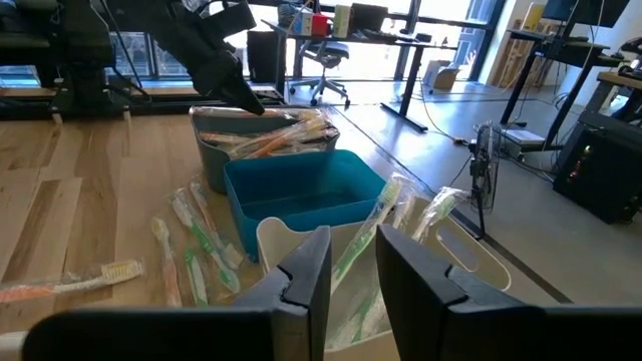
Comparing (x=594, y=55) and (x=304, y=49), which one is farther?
(x=304, y=49)

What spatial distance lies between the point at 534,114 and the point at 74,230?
4261mm

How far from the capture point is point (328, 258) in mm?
85

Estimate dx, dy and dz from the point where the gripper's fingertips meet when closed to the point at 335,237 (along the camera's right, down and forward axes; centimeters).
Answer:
(-0.2, 4.0, 22.7)

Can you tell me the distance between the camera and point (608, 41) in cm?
253.2

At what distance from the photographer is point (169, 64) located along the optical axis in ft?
11.051

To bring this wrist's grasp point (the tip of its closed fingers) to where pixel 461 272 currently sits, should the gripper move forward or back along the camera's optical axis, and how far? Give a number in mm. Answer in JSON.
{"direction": "back", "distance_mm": 38}

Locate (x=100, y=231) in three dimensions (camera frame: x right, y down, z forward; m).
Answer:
(-0.254, 0.057, 0.361)

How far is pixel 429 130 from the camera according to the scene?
10.300ft

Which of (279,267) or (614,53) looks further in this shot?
(614,53)

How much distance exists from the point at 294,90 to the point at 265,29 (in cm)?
67.2

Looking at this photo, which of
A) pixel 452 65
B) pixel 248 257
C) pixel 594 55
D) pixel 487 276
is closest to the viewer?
pixel 487 276

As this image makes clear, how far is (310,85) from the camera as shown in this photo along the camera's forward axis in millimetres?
3577

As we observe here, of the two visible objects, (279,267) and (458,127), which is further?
(458,127)

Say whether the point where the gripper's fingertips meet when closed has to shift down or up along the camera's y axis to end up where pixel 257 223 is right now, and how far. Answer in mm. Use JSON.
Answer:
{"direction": "down", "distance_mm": 22}

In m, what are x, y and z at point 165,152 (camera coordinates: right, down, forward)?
(-0.264, -0.044, 0.526)

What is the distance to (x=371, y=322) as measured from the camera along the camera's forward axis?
10.28 inches

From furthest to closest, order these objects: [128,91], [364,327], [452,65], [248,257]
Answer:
[452,65] → [128,91] → [248,257] → [364,327]

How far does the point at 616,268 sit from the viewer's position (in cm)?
176.8

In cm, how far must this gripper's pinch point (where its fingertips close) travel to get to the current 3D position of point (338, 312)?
21.3

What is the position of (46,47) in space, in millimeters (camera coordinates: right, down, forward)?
(-668, -315, 765)

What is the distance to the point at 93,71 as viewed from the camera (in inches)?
22.80

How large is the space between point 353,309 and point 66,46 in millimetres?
608

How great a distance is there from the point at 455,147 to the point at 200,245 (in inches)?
112.19

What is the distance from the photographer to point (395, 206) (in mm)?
334

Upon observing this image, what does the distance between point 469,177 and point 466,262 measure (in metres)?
2.275

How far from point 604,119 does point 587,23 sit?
0.731m
